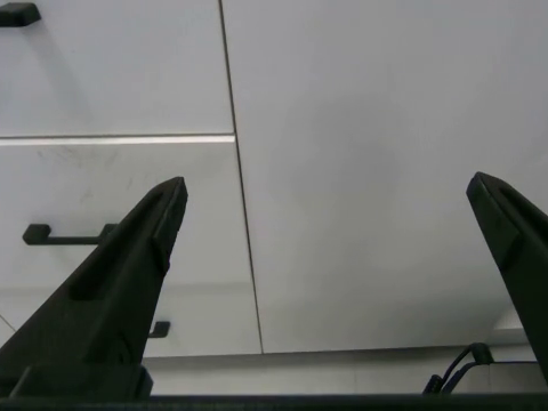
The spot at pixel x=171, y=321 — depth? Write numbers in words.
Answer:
Fifty-five centimetres.
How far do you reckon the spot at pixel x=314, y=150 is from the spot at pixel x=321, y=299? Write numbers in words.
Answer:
Twenty-four centimetres.
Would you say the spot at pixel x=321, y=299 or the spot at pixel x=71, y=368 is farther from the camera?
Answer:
The spot at pixel x=321, y=299.
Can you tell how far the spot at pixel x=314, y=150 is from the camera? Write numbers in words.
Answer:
Thirty-five centimetres.
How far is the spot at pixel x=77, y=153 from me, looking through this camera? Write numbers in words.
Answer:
Thirty-six centimetres.
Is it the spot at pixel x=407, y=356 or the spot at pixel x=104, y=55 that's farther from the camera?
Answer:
The spot at pixel x=407, y=356.
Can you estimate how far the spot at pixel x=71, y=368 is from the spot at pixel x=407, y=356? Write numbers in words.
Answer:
Seventy-five centimetres.
